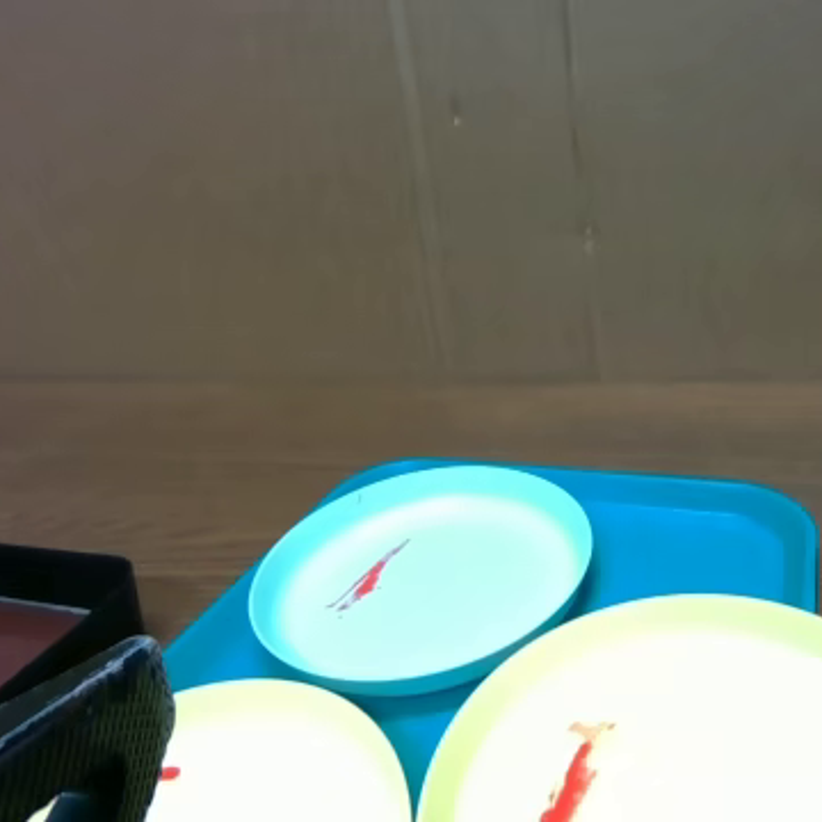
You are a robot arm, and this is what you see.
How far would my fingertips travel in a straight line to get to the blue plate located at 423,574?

It's 13.2 in.

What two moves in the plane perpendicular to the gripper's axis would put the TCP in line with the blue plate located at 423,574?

You'd move 2.2 in to the left and 7.4 in down.

